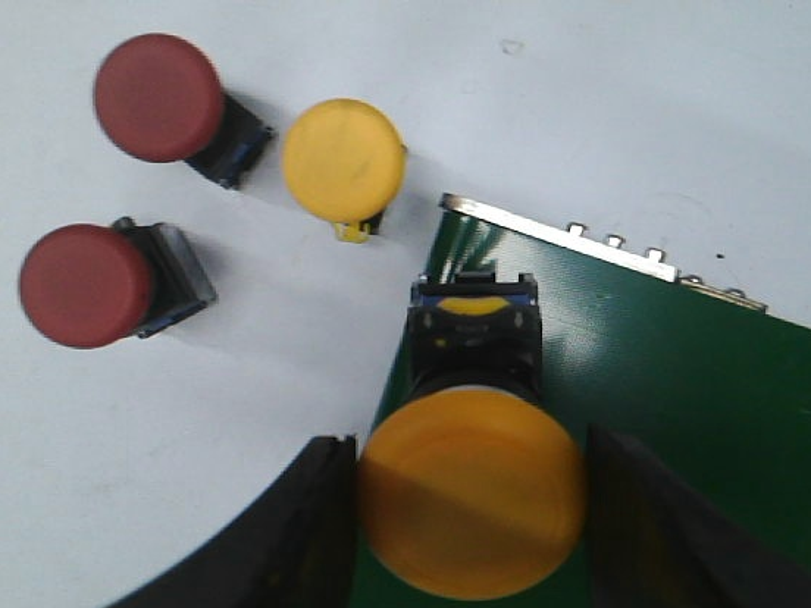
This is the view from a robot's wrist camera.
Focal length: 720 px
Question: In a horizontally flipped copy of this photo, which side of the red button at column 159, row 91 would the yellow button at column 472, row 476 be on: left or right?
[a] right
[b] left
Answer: b

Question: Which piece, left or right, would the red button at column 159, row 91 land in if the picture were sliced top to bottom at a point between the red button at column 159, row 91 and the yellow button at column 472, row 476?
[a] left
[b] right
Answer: a

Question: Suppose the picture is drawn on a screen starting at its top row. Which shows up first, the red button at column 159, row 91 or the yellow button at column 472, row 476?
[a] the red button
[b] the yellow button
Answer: a

